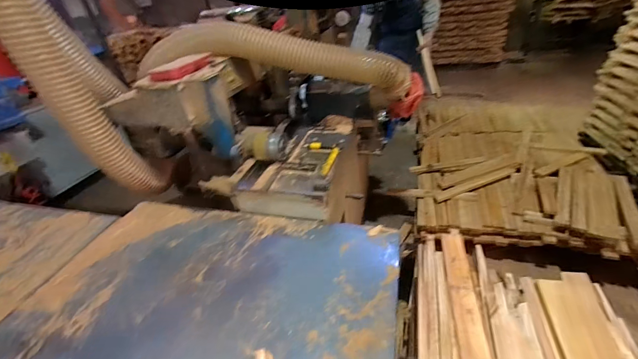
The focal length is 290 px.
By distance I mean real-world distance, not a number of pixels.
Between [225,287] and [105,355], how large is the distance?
0.942 ft

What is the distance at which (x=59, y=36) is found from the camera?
3.367 feet

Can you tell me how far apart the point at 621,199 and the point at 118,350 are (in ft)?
7.184

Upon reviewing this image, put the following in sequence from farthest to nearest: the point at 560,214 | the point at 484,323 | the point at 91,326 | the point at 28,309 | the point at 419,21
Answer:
1. the point at 419,21
2. the point at 560,214
3. the point at 28,309
4. the point at 91,326
5. the point at 484,323

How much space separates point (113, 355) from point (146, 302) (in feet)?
0.436

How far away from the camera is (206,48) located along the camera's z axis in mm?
1244

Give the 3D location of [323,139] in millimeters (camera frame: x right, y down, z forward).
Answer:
(22, -182, 1322)

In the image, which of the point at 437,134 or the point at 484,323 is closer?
the point at 484,323

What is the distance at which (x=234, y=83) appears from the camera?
1.250m

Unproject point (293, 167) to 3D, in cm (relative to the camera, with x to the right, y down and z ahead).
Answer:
(-9.2, -4.3, 106.9)

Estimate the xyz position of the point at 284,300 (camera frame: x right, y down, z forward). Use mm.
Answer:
(-89, 309, 748)

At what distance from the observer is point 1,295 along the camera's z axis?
34.18 inches

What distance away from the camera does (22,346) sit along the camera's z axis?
71.4cm

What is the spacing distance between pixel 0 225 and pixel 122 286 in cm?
72.4

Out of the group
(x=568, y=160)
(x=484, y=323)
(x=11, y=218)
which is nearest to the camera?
(x=484, y=323)

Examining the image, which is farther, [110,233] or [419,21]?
[419,21]

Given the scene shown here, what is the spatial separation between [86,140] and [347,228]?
36.39 inches

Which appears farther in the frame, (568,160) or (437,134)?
(437,134)

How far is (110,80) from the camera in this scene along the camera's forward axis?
4.157 feet

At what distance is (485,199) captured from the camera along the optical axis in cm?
172.1

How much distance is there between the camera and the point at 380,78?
3.923ft

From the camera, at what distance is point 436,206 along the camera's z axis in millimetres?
1759

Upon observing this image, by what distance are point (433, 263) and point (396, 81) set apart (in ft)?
2.435
